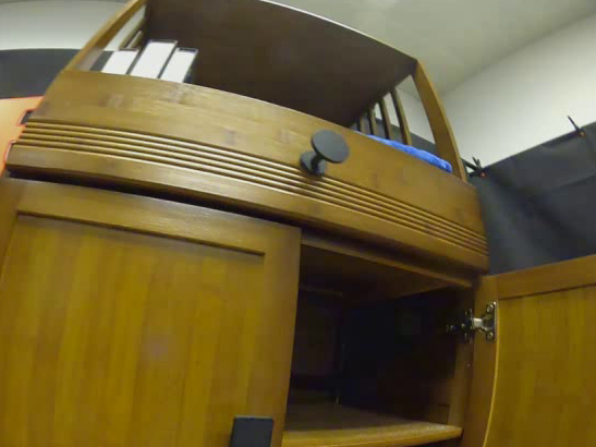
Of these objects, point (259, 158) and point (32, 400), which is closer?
point (32, 400)

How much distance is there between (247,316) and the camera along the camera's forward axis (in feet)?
0.871

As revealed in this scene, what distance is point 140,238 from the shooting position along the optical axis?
0.818 feet

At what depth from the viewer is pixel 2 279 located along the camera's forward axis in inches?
7.26

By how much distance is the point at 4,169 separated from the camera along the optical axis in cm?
21.8

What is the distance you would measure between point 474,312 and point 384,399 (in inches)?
9.58

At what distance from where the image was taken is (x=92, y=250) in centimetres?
22.8

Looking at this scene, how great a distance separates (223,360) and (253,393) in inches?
1.56

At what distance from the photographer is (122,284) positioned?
9.06 inches

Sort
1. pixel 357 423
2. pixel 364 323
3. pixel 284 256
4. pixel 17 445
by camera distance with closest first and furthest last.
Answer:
pixel 17 445
pixel 284 256
pixel 357 423
pixel 364 323

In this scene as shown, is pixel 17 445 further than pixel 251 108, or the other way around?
pixel 251 108

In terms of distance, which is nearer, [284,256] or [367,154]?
[284,256]

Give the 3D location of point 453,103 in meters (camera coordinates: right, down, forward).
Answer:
(1.177, -1.054, 2.284)

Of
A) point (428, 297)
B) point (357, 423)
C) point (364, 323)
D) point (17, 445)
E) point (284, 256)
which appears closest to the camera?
point (17, 445)

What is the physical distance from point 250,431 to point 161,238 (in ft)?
0.585

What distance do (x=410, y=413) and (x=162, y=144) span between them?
20.18 inches

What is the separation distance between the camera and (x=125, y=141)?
273 mm

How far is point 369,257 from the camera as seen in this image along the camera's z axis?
35.3cm

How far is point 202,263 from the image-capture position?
26.4 centimetres

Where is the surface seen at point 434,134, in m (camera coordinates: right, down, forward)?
(0.250, -0.190, 0.587)

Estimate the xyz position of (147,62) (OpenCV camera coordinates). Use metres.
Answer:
(-0.201, -0.282, 0.433)

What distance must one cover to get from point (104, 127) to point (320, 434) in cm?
41.2

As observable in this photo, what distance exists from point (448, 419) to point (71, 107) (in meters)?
0.595
